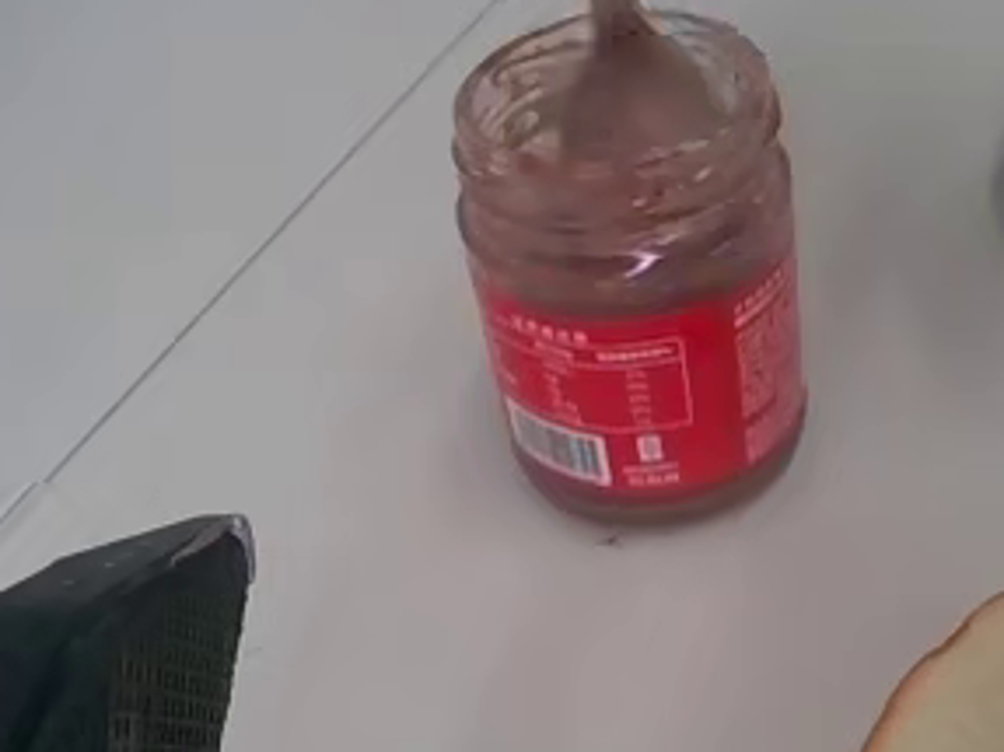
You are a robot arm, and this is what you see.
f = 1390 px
Teleop here, how wide is the jam jar so I can set the jaws? Reply in plain English. About 5.2 cm, judging by the image.
Along its longest axis, how long is the jam jar? Reply in plain English. 8.1 cm end to end.
Tell me how far into the scene the jam jar sits, measured from the camera. Reply in plain English. The depth is 21.0 cm.
